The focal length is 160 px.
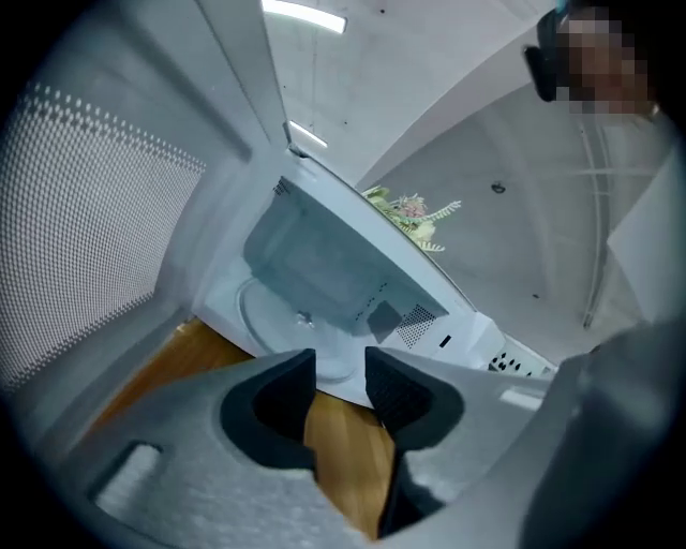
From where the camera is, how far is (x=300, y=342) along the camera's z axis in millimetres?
238

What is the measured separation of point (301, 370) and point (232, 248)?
6.13 inches

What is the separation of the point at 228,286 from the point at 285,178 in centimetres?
17.8

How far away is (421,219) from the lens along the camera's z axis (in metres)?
0.240

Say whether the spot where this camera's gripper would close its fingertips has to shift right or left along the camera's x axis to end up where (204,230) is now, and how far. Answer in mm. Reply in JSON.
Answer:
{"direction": "left", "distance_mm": 124}

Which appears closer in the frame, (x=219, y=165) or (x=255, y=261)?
(x=219, y=165)

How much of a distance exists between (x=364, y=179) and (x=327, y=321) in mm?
2772

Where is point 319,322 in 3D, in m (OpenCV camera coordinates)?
(-0.048, 0.113, 0.344)

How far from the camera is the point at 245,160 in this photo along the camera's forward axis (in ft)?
0.319

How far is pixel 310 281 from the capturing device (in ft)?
1.438

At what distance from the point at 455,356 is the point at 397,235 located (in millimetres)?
204

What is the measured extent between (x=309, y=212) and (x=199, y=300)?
0.304m

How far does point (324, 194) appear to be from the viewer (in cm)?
15.5

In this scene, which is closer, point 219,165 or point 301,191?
point 219,165

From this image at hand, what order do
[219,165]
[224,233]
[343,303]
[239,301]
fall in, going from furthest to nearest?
[343,303], [239,301], [224,233], [219,165]

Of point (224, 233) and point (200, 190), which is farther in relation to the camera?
point (224, 233)

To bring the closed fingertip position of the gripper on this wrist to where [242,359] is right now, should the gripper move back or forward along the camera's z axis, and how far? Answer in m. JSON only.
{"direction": "forward", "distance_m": 0.072}

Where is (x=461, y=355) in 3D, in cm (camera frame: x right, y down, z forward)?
(17.9, 12.7, 19.3)

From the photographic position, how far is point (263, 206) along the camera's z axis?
0.543ft

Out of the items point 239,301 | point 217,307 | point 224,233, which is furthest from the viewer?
point 239,301

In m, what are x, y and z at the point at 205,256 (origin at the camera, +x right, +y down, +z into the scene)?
(-0.135, -0.014, 0.131)

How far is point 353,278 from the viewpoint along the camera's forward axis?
0.440 meters

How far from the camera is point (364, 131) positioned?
2.565m

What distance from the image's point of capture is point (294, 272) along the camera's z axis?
0.428 m

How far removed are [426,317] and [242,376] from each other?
10.12 inches

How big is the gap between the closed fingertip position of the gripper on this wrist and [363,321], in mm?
301

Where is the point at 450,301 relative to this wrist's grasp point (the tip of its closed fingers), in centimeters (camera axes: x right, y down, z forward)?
(14.5, -1.0, 8.9)
